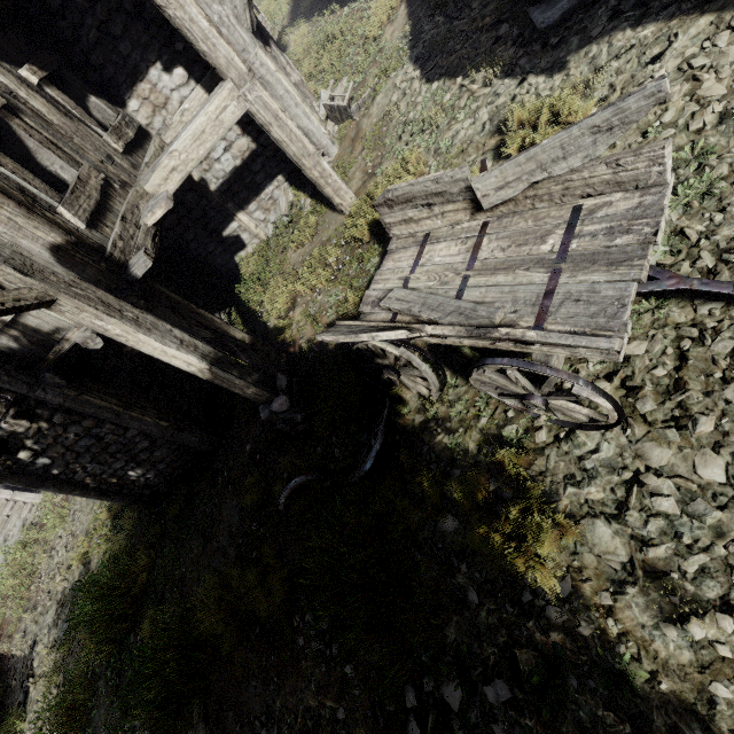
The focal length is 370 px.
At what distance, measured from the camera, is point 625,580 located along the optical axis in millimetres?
2850

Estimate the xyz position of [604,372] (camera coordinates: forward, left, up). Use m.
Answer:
(3.42, -2.22, -0.05)

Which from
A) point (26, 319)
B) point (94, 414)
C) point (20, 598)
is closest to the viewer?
point (26, 319)

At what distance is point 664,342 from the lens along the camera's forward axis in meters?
3.20

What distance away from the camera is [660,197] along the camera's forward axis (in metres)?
2.81

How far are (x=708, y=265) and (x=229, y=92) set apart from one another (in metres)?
6.38

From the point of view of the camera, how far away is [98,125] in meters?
6.08

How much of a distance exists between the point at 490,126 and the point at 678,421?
15.6 ft

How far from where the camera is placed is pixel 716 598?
253 cm

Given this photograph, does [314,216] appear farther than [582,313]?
Yes

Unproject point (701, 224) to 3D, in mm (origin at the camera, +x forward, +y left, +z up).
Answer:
(3307, -3012, 1286)

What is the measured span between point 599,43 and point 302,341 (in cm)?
592

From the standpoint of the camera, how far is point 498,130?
5312 mm

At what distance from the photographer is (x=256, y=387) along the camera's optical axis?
16.3 feet

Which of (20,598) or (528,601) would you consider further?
(20,598)

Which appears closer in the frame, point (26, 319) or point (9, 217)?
point (9, 217)

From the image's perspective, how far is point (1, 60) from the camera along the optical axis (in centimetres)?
514

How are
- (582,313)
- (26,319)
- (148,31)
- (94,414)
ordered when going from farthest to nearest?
1. (148,31)
2. (94,414)
3. (26,319)
4. (582,313)

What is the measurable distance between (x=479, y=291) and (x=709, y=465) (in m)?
2.25

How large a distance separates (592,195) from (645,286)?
0.92 meters

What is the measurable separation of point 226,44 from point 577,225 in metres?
5.47

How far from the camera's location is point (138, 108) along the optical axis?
7.13 m

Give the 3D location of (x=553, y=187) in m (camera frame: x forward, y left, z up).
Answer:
(3.29, -1.67, 1.61)
